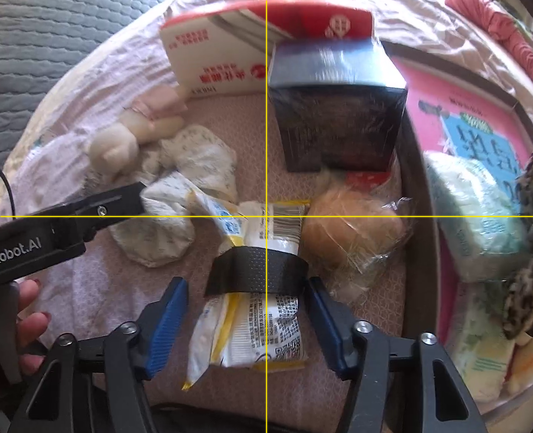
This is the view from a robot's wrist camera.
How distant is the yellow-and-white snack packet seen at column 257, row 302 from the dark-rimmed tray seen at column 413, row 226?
8.6 cm.
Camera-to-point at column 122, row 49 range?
29.1 cm.
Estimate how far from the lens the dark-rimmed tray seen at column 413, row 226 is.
10.3 cm.
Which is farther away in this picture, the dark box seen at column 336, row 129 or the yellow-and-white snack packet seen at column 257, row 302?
The dark box.
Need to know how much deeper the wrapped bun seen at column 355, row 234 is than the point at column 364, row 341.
3.0 cm.
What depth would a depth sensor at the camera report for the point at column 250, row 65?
16.7 cm.
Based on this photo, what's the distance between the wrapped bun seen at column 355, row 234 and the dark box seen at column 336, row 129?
6.1 cm.
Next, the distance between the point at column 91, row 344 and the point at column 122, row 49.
47.9 cm.
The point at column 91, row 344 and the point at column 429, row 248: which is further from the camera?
The point at column 429, row 248.
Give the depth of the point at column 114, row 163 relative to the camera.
13.0 cm.
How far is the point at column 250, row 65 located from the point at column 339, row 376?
21.2 cm.
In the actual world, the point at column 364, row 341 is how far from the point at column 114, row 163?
17.0 cm.
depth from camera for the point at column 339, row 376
6.3 cm.
